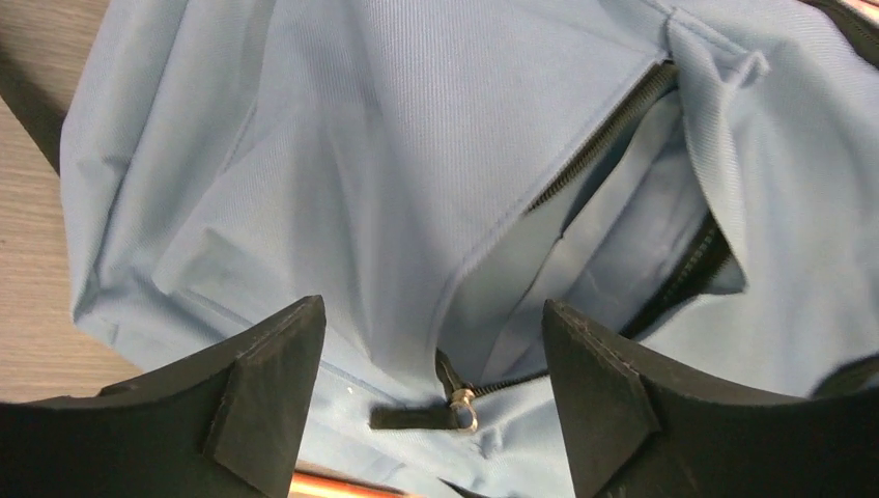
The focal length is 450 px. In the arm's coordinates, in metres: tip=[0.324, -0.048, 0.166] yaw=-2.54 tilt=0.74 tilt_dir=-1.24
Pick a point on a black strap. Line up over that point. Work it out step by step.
Black strap: at (37, 113)
Where the gripper would land: (413, 284)
Offset right in the picture: about -0.179 m
Offset up in the picture: about 0.073 m
Picture right, in the arm's axes = (cos(yaw), sin(yaw)) = (cos(-2.54), sin(-2.54)) = (-0.824, -0.566)
Picture up, in the arm's axes = (-sin(yaw), cos(yaw)) = (0.566, -0.824)
Move = offset right * picture right + offset up * picture up = -0.179 * (-0.824, -0.566) + 0.073 * (0.566, -0.824) = (0.189, 0.041) m
Goal = tip + move = (0.324, -0.048) + (0.189, 0.041) = (0.513, -0.007) m
Length of the move = sqrt(0.189^2 + 0.041^2) = 0.193 m
Lined up already (within 0.02 m)? 0.193 >= 0.02, so no
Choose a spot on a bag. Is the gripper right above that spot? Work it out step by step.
Bag: at (657, 189)
Where the gripper would land: (413, 284)
Offset right in the picture: about 0.120 m
Offset up in the picture: about 0.037 m
Picture right, in the arm's axes = (cos(yaw), sin(yaw)) = (cos(-2.54), sin(-2.54)) = (-0.824, -0.566)
Picture up, in the arm's axes = (-sin(yaw), cos(yaw)) = (0.566, -0.824)
Move = offset right * picture right + offset up * picture up = 0.120 * (-0.824, -0.566) + 0.037 * (0.566, -0.824) = (-0.078, -0.098) m
Goal = tip + move = (0.324, -0.048) + (-0.078, -0.098) = (0.246, -0.146) m
Length of the move = sqrt((-0.078)^2 + (-0.098)^2) = 0.125 m
Lined up (within 0.02 m)? 0.125 >= 0.02, so no
